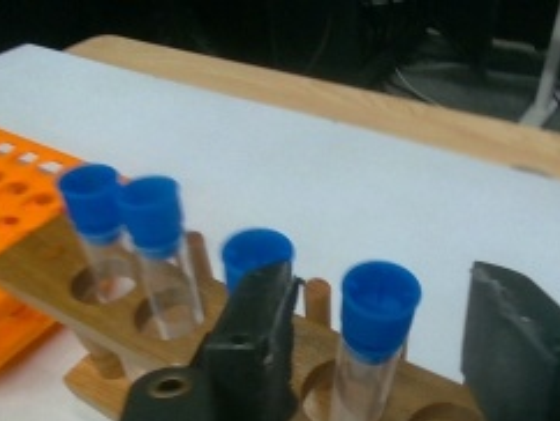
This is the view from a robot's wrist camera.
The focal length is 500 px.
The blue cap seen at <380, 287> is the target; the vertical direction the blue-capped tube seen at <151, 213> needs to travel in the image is down.
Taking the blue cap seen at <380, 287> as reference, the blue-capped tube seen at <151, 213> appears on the left side in the photo.
